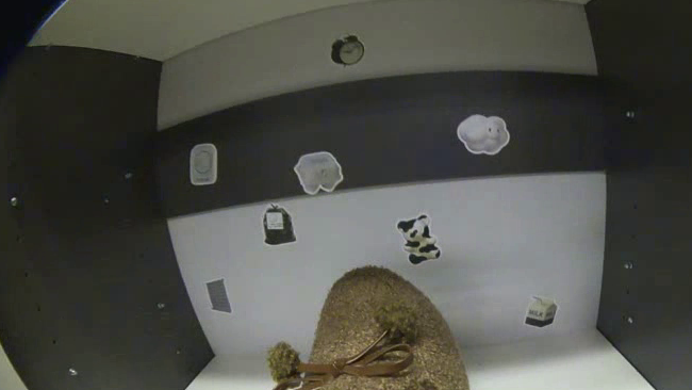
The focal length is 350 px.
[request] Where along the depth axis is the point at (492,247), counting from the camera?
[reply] 33.0 centimeters or so.
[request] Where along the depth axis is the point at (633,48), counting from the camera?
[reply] 19.7 centimeters or so.
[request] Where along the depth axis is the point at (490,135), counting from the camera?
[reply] 32.1 centimeters or so.
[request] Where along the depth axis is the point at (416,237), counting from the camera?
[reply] 34.7 centimeters or so.
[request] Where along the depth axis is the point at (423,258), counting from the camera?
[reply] 34.8 centimeters or so.
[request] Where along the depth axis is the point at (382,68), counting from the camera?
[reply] 34.1 centimeters or so.
